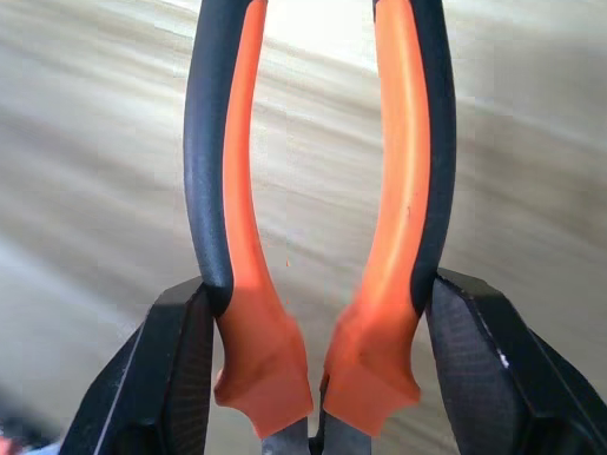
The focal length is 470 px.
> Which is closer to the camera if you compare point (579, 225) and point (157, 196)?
point (579, 225)
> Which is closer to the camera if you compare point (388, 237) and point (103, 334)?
point (388, 237)
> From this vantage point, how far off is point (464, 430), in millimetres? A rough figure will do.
78 millimetres
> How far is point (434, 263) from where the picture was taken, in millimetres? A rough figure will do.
89 millimetres
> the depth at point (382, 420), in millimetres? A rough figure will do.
90 millimetres
